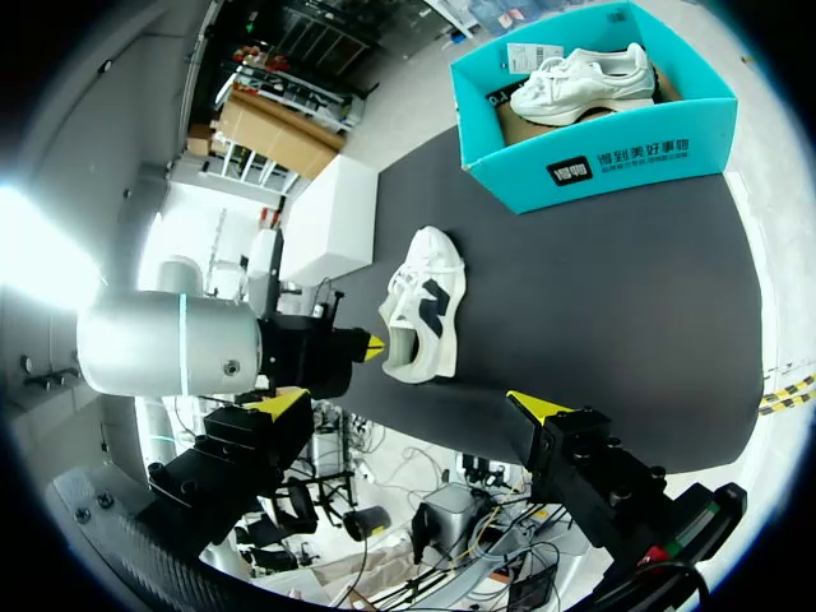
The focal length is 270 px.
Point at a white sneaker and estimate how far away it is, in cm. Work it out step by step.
Position in the image: (426, 290)
Opposite edges: (411, 383), (431, 227)
Size in the image = √((431 − 411)² + (383 − 227)²) = 157 px
Actual size ≈ 27.7 cm
Distance from the camera = focal length × actual size / size in the image = 270 × 27.7 / 157 = 47.6 cm
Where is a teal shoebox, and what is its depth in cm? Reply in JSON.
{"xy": [559, 179], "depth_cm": 29.9}
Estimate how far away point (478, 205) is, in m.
0.480
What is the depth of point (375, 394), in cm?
62.4
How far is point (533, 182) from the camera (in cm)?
32.0
